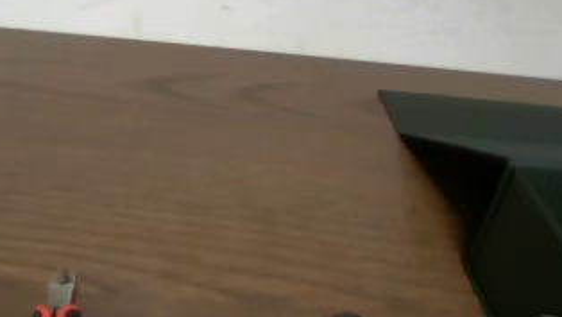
From the camera's viewpoint, is the point at (221, 51) closer in than the point at (36, 265)? Answer in JSON. Answer: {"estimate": false}
How far from the camera would you say the point at (85, 94) is (cm)? Answer in JSON. Answer: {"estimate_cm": 48.3}
Can you measure the point at (165, 102) to the point at (36, 265) (cm)? Answer in JSON. Answer: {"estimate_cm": 20.8}
In three-dimensional space, how far apart are the point at (85, 94) and the point at (546, 249) (cm)? Answer in JSON. Answer: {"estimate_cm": 36.4}
When you look at this picture and think about how far things are from the camera, which would you say is nearer, the point at (546, 249) or the point at (326, 237)? Answer in JSON. Answer: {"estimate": "point at (546, 249)"}
Range to the point at (165, 102) (cm)? Answer in JSON. Answer: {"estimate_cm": 49.2}
